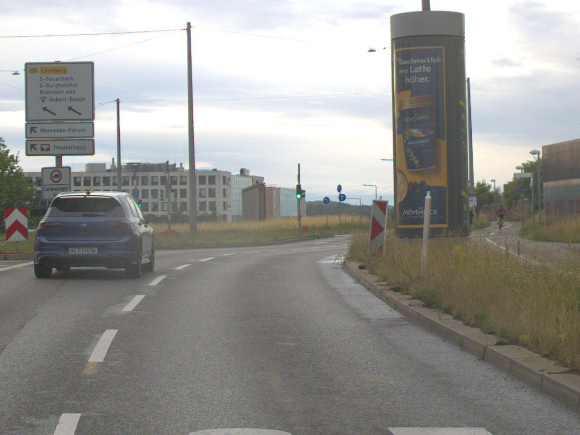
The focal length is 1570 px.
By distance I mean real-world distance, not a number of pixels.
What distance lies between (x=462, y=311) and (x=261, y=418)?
6.89 metres

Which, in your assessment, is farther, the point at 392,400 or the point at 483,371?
the point at 483,371

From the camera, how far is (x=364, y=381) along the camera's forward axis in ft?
40.7

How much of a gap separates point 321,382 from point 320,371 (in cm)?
78

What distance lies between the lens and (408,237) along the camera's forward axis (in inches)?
1035

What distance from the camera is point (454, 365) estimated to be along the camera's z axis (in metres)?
13.9

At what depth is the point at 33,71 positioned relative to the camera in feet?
156

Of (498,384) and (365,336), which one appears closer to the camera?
(498,384)

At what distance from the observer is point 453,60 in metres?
29.8

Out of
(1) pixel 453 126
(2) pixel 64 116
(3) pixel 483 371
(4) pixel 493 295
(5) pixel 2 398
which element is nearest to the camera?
(5) pixel 2 398

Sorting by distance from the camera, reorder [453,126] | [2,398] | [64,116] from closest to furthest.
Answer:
[2,398], [453,126], [64,116]

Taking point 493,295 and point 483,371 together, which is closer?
point 483,371

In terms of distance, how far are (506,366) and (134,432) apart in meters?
4.13

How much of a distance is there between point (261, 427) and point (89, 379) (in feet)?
9.14

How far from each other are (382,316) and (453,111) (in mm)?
11245

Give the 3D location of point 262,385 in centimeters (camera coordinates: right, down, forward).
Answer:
(-22, 129, 1215)

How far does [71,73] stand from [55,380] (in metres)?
36.2

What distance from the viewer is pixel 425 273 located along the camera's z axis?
68.2ft

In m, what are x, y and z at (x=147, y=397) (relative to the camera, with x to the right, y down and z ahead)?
(-1.03, 1.29, 11.31)

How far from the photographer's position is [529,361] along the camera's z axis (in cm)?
1280

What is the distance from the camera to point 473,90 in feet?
98.1

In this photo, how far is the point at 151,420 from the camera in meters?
10.4

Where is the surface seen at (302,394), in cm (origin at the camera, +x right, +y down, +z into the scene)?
(9, 129, 1156)
